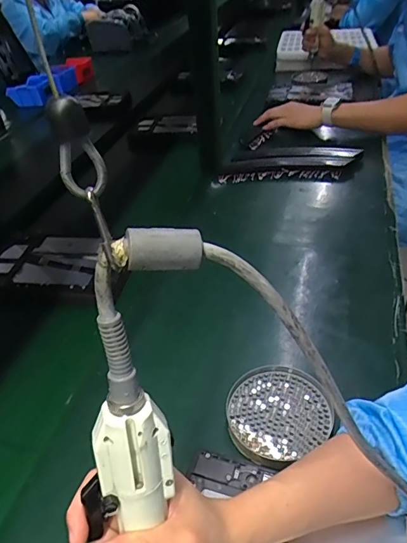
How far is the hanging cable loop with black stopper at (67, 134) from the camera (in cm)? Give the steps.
Edges: (63, 96), (86, 199)
True span ≈ 4.2 cm
Span in pixels = sqrt((86 - 63)^2 + (199 - 96)^2) = 106 px
Focal length ≈ 420 px
Depth = focal length * true span / span in pixels = 420 * 4.2 / 106 = 16.6 cm
